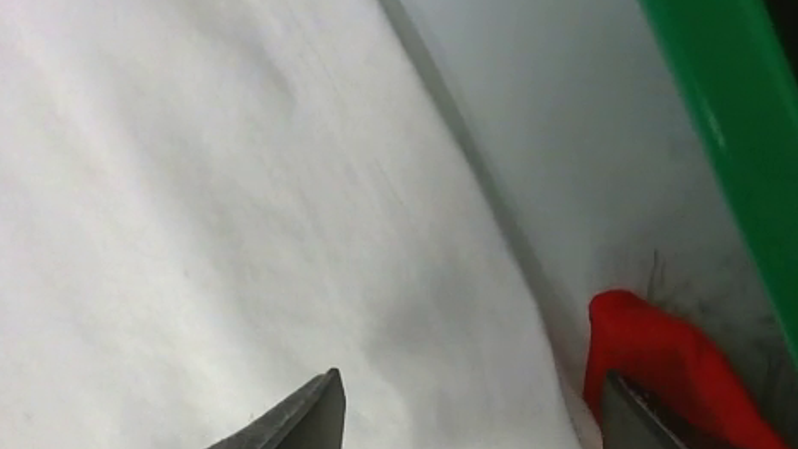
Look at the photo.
To centre the red shirt at pixel x=675, y=362 by extending the frame, which side should I extend, right or left? Answer: right
If the red shirt at pixel x=675, y=362 swapped spots with whatever lies at the centre of the frame, would the red shirt at pixel x=675, y=362 head left or right? Answer: left
